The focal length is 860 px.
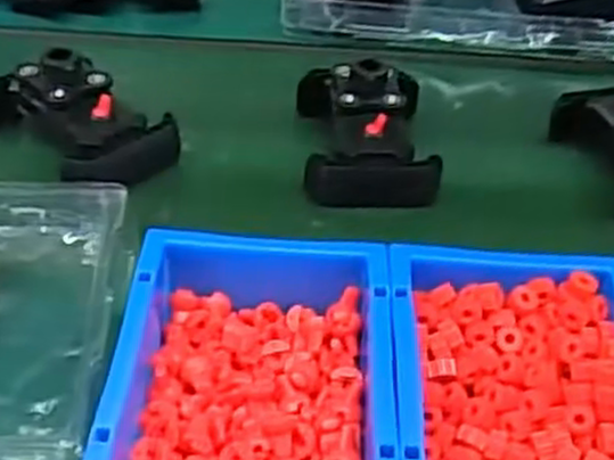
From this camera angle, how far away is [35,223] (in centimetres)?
52.6

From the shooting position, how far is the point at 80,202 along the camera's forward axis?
525 mm

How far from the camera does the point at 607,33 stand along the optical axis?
77.0 cm

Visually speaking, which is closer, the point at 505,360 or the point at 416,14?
the point at 505,360

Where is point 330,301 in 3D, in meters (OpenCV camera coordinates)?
(0.012, 0.037, 0.440)

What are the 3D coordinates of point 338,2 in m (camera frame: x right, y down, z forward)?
(0.028, -0.203, 0.762)

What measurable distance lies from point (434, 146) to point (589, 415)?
309mm

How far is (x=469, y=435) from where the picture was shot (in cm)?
39.2

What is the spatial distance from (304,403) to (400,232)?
21.4 centimetres

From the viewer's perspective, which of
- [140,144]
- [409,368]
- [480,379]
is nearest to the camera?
[409,368]

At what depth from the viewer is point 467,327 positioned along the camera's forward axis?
0.415m

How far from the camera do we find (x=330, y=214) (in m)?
0.585

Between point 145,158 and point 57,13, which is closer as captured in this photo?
point 145,158

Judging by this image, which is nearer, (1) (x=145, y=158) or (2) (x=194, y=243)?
(2) (x=194, y=243)

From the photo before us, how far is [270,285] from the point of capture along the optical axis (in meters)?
0.441

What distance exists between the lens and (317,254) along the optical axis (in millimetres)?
433

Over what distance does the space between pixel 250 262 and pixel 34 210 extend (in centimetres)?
16.7

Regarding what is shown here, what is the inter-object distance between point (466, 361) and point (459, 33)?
1.458ft

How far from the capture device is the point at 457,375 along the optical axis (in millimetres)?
404

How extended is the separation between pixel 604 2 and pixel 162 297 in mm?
538

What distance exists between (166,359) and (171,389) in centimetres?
1.6

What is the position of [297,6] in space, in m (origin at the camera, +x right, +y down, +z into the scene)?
(-0.008, -0.202, 0.771)

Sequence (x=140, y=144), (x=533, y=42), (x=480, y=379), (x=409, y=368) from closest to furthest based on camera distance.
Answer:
(x=409, y=368) < (x=480, y=379) < (x=140, y=144) < (x=533, y=42)
